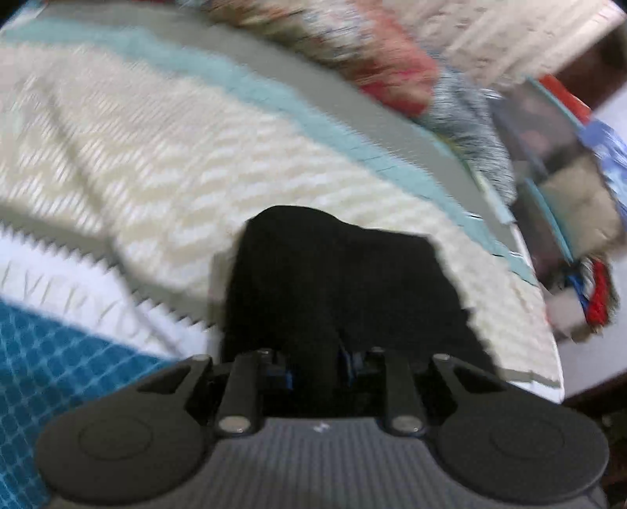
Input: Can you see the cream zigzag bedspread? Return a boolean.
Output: True
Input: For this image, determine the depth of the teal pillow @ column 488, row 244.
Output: I don't see any teal pillow in this image.
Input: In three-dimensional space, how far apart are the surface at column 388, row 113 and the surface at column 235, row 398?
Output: Approx. 672mm
